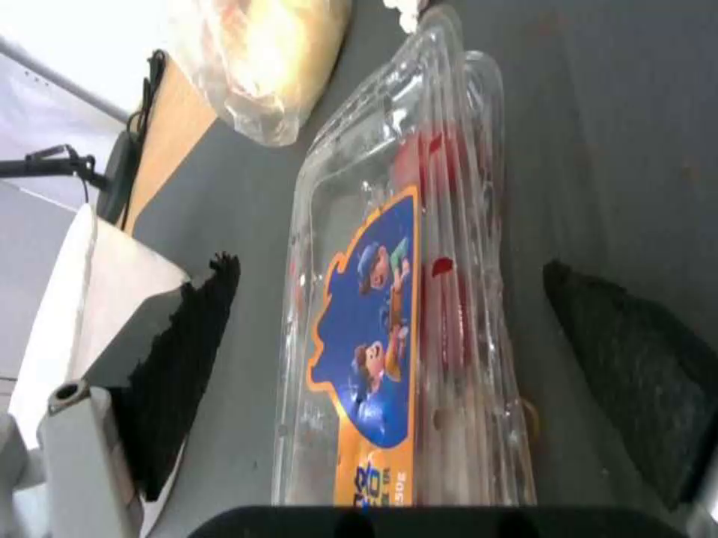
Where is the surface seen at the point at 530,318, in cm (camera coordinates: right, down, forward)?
(5.8, 1.2, 12.4)

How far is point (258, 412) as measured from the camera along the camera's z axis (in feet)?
0.709

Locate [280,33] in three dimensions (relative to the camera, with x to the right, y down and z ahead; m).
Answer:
(-0.047, -0.105, 0.213)

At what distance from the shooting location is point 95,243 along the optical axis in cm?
25.4

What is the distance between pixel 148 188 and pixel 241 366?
397 millimetres

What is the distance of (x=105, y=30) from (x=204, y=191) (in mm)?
500

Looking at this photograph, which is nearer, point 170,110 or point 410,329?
point 410,329

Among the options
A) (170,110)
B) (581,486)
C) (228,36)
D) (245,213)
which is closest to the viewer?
(581,486)

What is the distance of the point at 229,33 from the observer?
21.9 cm

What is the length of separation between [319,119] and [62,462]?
20.2 cm

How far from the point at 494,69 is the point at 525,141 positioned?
32 millimetres

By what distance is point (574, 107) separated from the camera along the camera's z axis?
0.129m

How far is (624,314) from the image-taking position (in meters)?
0.085

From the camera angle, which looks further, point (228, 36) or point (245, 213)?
point (245, 213)

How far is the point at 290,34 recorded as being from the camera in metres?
0.213

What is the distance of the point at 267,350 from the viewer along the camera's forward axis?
0.731ft

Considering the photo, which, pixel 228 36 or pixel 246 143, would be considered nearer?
pixel 228 36

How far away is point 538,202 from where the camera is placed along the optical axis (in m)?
0.130

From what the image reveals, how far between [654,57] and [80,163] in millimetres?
824

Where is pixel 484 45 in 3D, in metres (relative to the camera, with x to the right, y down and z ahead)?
(0.055, -0.075, 0.161)

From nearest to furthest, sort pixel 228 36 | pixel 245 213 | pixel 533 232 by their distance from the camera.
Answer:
pixel 533 232
pixel 228 36
pixel 245 213

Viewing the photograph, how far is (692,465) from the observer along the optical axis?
0.070 metres

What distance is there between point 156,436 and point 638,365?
0.106m
